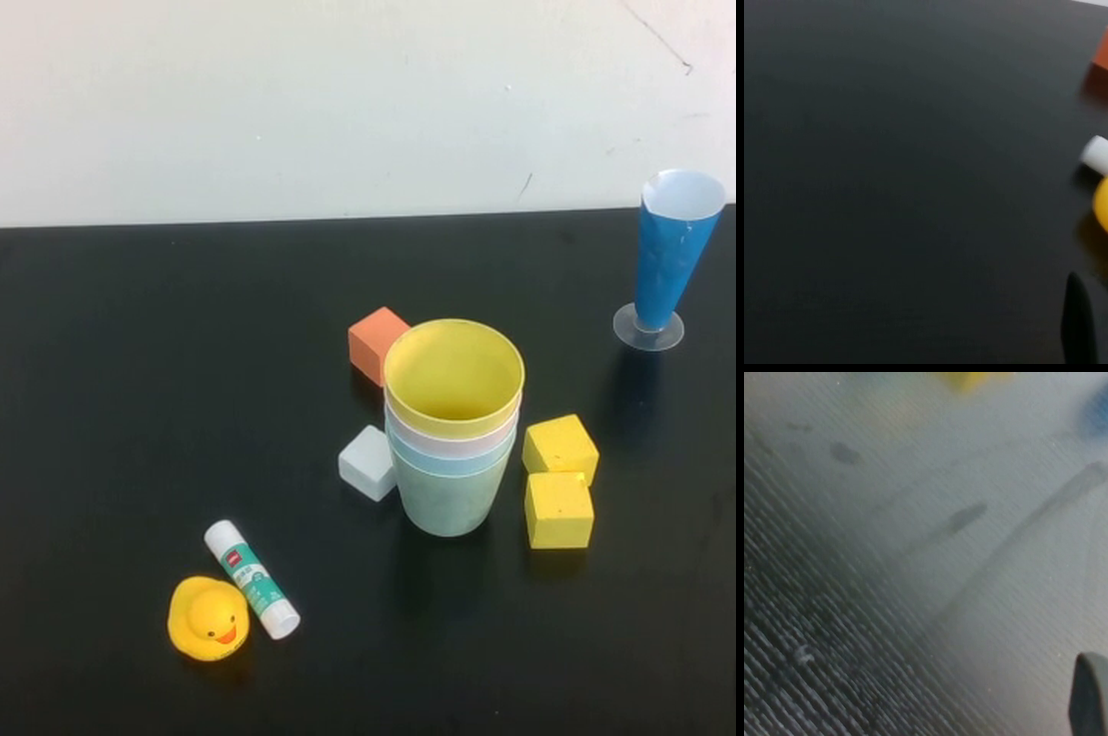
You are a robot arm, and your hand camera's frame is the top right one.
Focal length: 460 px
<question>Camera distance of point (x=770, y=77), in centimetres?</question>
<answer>30.5 centimetres.</answer>
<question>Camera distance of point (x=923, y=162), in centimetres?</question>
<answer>27.1 centimetres.</answer>
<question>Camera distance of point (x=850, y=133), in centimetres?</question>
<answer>27.8 centimetres.</answer>
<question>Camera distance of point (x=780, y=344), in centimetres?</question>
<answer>16.8 centimetres.</answer>
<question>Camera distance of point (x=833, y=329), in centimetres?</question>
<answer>17.7 centimetres.</answer>
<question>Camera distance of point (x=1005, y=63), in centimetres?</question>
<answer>41.1 centimetres.</answer>
